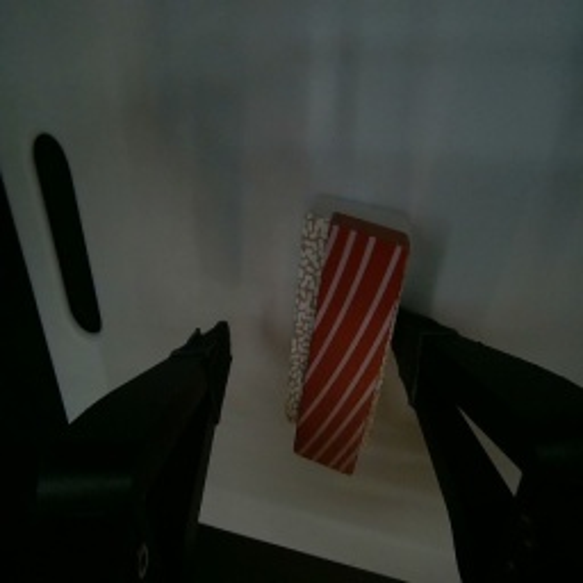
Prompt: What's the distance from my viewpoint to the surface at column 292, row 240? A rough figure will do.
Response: 120mm.

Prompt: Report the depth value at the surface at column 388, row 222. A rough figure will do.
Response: 110mm.

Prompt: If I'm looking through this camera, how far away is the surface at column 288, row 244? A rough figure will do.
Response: 121mm.

